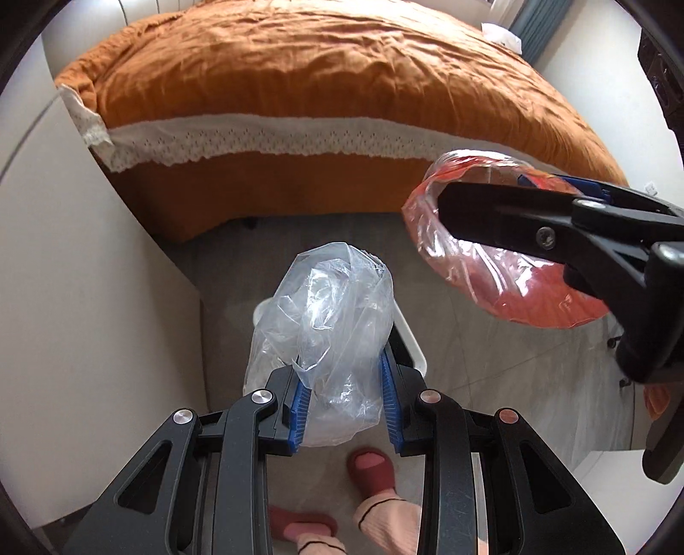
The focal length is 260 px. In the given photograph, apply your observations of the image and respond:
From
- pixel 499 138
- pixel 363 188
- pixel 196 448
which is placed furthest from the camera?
pixel 363 188

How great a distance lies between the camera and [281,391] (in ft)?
0.28

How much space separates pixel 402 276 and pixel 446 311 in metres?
0.17

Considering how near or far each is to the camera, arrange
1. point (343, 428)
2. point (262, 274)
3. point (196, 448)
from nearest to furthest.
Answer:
point (196, 448) < point (343, 428) < point (262, 274)

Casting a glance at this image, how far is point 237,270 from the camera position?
677mm

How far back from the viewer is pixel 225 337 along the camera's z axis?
611 mm

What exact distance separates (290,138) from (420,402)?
0.41 m

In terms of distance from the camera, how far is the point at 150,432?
0.23 m

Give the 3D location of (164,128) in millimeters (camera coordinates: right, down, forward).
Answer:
(-264, -234, 270)

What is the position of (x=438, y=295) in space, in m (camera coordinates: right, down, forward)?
(0.287, 0.028, 0.756)

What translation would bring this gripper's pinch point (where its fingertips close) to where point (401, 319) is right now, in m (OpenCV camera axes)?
(0.089, 0.017, 0.260)

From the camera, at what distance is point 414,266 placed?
0.77 m

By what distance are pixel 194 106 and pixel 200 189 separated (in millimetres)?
189

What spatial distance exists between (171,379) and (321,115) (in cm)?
47.7

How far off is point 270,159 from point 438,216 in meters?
0.42

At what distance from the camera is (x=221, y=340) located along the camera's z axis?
0.61 metres

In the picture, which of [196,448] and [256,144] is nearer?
[196,448]

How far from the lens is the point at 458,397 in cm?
65.5

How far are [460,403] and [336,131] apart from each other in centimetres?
73.8

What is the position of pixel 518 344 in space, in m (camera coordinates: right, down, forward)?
(0.609, 0.205, 0.750)

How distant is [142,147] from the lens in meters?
0.27

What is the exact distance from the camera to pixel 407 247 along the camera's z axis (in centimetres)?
79.2

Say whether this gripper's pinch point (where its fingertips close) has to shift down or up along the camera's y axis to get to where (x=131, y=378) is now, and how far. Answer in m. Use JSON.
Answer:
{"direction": "down", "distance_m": 0.076}

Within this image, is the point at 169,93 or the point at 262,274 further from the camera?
the point at 262,274

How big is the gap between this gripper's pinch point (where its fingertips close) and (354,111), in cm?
37.6

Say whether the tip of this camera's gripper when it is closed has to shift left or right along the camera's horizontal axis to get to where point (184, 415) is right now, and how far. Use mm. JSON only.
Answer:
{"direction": "left", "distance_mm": 49}

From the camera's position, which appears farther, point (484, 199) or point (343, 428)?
point (343, 428)
